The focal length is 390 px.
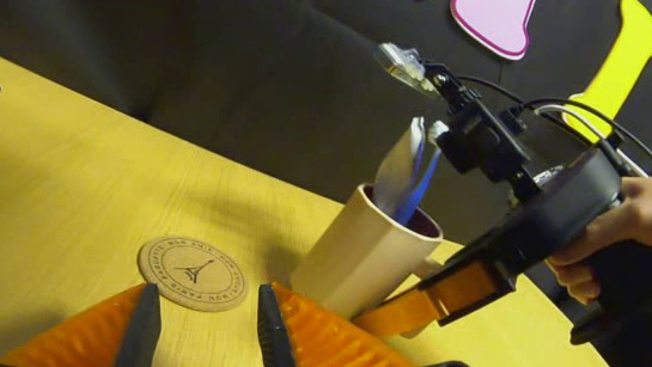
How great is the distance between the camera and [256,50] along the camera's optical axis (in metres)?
0.441

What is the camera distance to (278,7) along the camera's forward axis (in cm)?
40.8

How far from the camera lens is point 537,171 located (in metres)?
0.619

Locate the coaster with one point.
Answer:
[193, 274]

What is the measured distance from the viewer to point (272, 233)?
393 millimetres

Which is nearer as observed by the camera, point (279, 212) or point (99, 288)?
point (99, 288)

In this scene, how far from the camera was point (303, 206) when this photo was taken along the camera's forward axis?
51.6cm

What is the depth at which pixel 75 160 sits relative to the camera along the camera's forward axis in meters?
0.304

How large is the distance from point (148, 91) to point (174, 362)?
41.5 centimetres

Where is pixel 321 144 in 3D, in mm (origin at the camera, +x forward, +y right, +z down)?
(542, -6, -63)

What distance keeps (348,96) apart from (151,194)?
292 millimetres

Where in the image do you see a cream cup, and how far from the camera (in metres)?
[359, 260], 0.274 metres

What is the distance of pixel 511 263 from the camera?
0.224m

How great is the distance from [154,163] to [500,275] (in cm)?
36.0

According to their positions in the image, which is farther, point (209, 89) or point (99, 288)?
point (209, 89)

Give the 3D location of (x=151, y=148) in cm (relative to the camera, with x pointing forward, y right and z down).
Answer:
(42.4, -20.9, -4.4)

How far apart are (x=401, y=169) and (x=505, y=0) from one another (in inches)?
14.41

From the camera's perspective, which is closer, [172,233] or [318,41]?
[172,233]

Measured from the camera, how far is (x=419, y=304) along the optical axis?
0.259m
